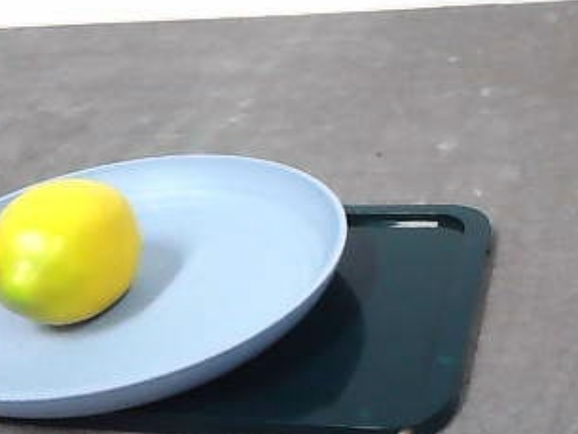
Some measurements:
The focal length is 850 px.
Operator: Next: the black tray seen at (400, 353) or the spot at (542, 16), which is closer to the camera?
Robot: black tray seen at (400, 353)
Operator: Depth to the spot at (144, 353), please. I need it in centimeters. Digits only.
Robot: 35.1
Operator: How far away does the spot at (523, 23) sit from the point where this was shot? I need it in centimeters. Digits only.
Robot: 66.9
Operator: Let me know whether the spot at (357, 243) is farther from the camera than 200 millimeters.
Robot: Yes.
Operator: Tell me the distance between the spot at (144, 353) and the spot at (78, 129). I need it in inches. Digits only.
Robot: 11.4
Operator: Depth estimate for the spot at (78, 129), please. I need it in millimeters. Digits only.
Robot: 604
